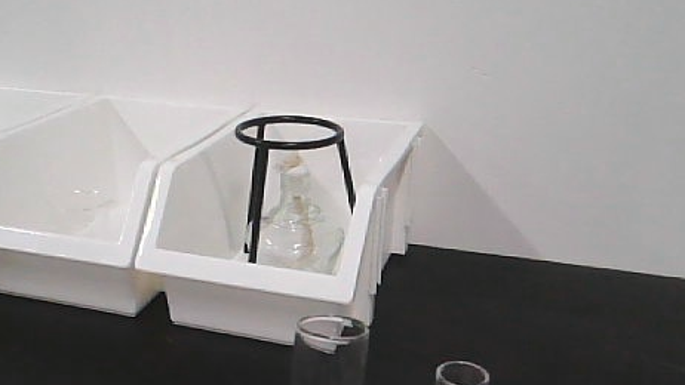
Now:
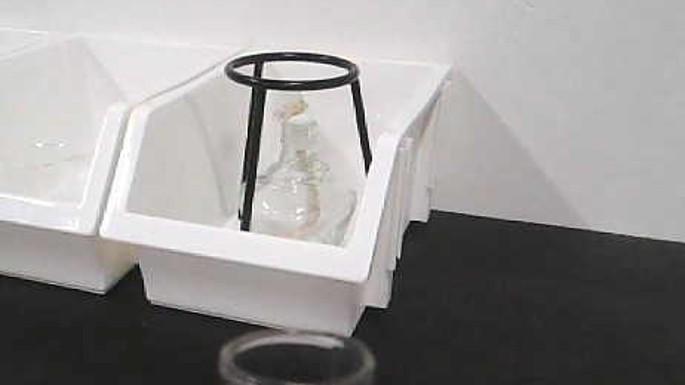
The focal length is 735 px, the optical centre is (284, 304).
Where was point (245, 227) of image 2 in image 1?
[252, 259]
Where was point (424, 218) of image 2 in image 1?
[402, 251]
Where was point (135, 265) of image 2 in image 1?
[161, 292]
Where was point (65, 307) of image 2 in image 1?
[103, 327]
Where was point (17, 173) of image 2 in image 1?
[55, 216]
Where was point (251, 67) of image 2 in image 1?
[255, 129]
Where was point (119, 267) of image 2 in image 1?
[147, 294]
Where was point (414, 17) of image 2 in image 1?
[390, 84]
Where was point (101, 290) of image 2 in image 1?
[132, 314]
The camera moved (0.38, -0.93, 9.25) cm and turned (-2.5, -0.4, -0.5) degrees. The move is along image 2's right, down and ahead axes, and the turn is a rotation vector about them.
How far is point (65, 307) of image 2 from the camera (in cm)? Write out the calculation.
Same point in image 1: (103, 327)
Lens distortion: small
With the camera's turn undone = (103, 327) rotated by (2.5, 0.4, 0.5) degrees = (108, 293)
Disparity in x = 108 − 65 = 43 px
Pixels from centre = 108 − 284 = -176 px
Depth = (focal length × move right − pixels from centre × move ahead) / disparity = (735 × 0.38 − (-176) × 9.25) / 43 = (279.3 − (-1628)) / 43 = 1907.3 / 43 = 44.4 cm
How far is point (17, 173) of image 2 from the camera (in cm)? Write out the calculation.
Same point in image 1: (55, 216)
Lens distortion: small
With the camera's turn undone = (55, 216) rotated by (2.5, 0.4, 0.5) degrees = (60, 182)
Disparity in x = 60 − 17 = 43 px
Pixels from centre = 60 − 284 = -224 px
Depth = (focal length × move right − pixels from centre × move ahead) / disparity = (735 × 0.38 − (-224) × 9.25) / 43 = (279.3 − (-2072)) / 43 = 2351.3 / 43 = 54.7 cm
